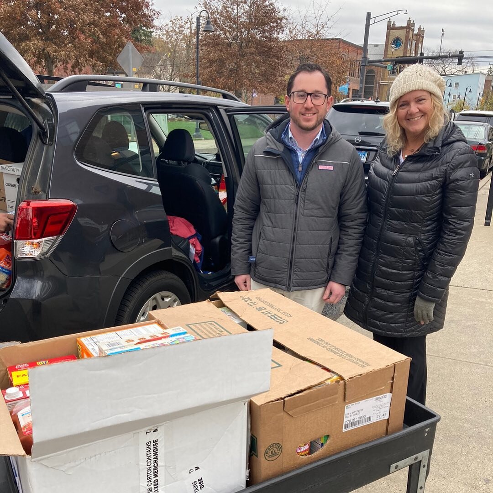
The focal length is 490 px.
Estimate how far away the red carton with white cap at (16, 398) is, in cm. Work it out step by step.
Opposite edges: (4, 400), (29, 390)
Actual size ≈ 6.8 cm
Size in the image = √((29 - 4)² + (400 - 390)²) = 27 px
Depth = focal length · actual size / size in the image = 490 · 6.8 / 27 = 123.4 cm
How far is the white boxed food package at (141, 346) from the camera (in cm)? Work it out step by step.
Opposite edges: (98, 351), (193, 335)
Actual size ≈ 26.4 cm
Size in the image = √((193 - 98)² + (351 - 335)²) = 96 px
Depth = focal length · actual size / size in the image = 490 · 26.4 / 96 = 134.8 cm
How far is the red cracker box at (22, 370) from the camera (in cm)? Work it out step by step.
Opposite edges: (7, 374), (77, 359)
Actual size ≈ 20.5 cm
Size in the image = √((77 - 7)² + (374 - 359)²) = 72 px
Depth = focal length · actual size / size in the image = 490 · 20.5 / 72 = 139.5 cm
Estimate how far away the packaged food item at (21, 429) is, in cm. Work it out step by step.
Opposite edges: (21, 400), (27, 454)
Actual size ≈ 12.4 cm
Size in the image = √((27 - 21)² + (454 - 400)²) = 54 px
Depth = focal length · actual size / size in the image = 490 · 12.4 / 54 = 112.5 cm
